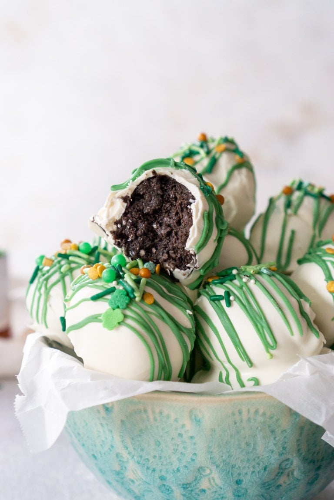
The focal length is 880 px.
the round white truffle at (253, 327) distance from lens: 259mm
object width the dark cookie filling at (157, 223): 23mm
grip width for the round white truffle at (253, 327): 35mm
